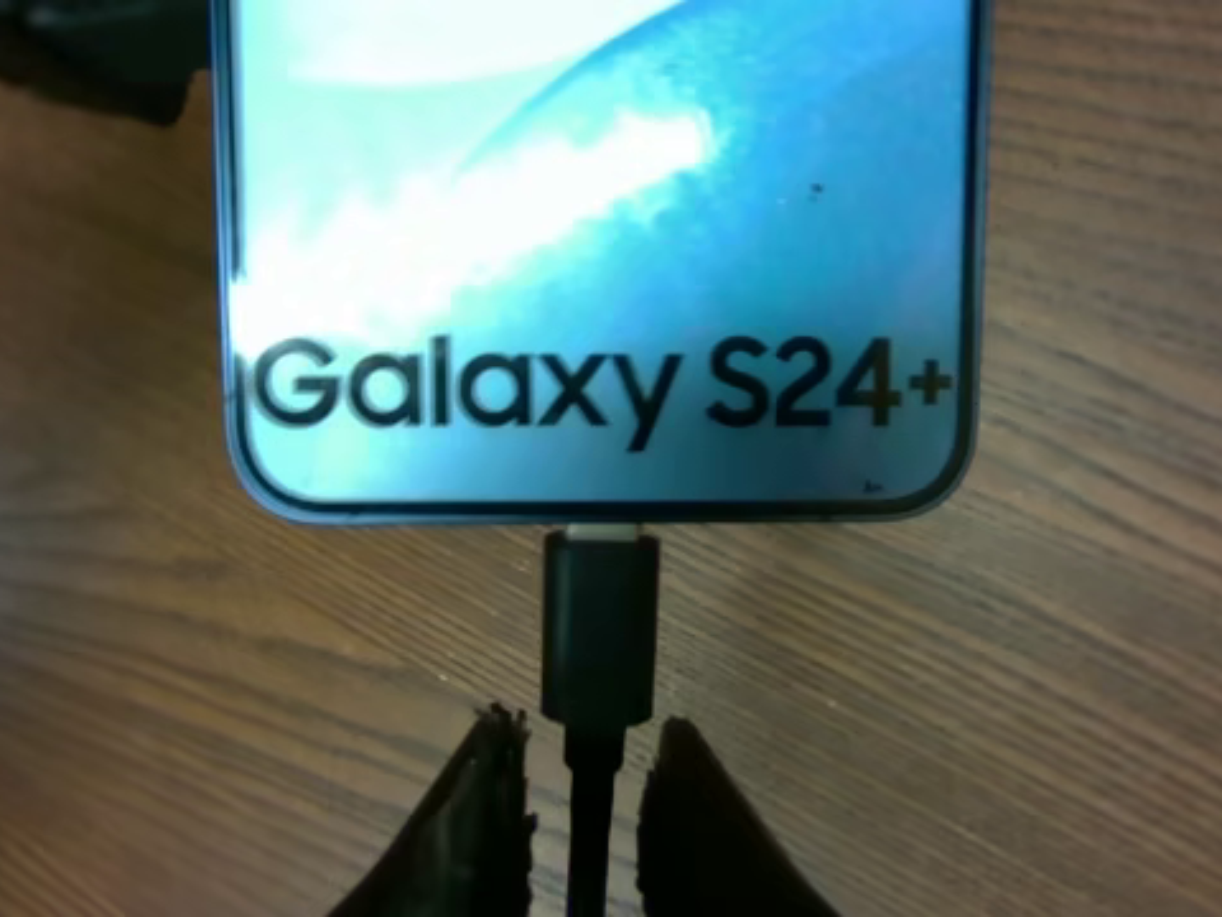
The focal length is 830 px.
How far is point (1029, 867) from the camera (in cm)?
20.3
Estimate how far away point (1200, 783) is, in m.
0.20
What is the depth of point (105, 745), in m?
0.28
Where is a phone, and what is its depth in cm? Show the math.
Pixel: (599, 215)
Edge pixels: (222, 262), (981, 262)
Span in the image = 981 − 222 = 759 px
Actual span ≈ 7.2 cm
Distance from the camera = focal length × actual span / span in the image = 830 × 7.2 / 759 = 7.9 cm
